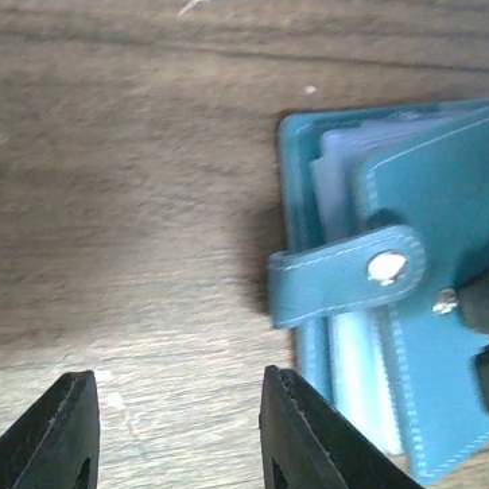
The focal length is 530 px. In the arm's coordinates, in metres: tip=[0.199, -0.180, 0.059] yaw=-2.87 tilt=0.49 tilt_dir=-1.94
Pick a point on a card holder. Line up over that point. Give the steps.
Card holder: at (412, 185)
Where the gripper would land: (122, 327)
Error right in the image ~ 0.077 m
Error up in the image ~ 0.039 m
Image right, in the arm's axes = (cos(yaw), sin(yaw)) = (cos(-2.87), sin(-2.87)) = (-0.963, -0.268)
Image up, in the arm's axes = (-sin(yaw), cos(yaw)) = (0.268, -0.963)
Move = error right * image right + error up * image up = 0.077 * (-0.963, -0.268) + 0.039 * (0.268, -0.963) = (-0.064, -0.058) m
Target = tip + move = (0.199, -0.180) + (-0.064, -0.058) = (0.135, -0.238) m
Length of the move = sqrt((-0.064)**2 + (-0.058)**2) = 0.086 m
Lined up to begin with (within 0.02 m)? 0.086 >= 0.02, so no
